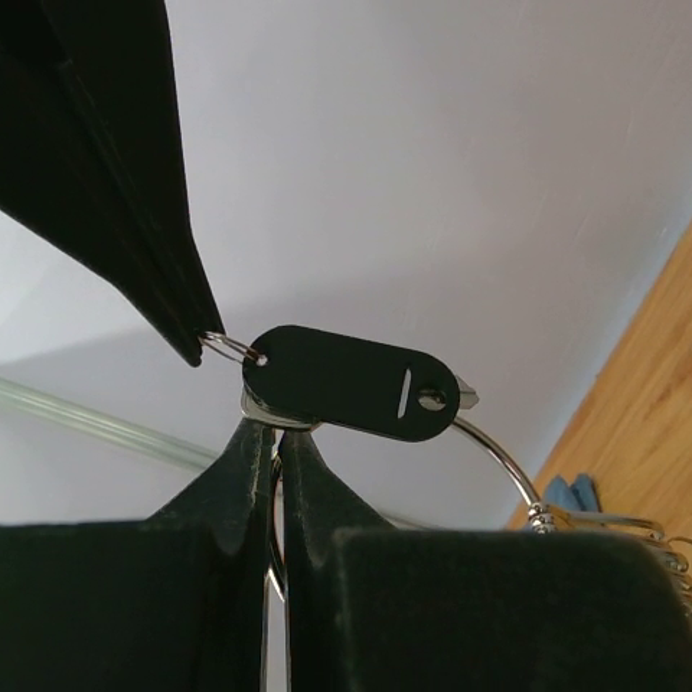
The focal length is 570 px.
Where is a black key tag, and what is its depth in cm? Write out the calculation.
Pixel: (375, 388)
Opposite edges: (245, 359), (459, 406)
Apparent size = √((459 - 245)² + (406 - 359)²) = 219 px
True size ≈ 4.8 cm
Distance = focal length · true size / apparent size = 570 · 4.8 / 219 = 12.5 cm
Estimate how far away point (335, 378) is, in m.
0.127
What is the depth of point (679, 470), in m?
0.475
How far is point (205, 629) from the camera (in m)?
0.041
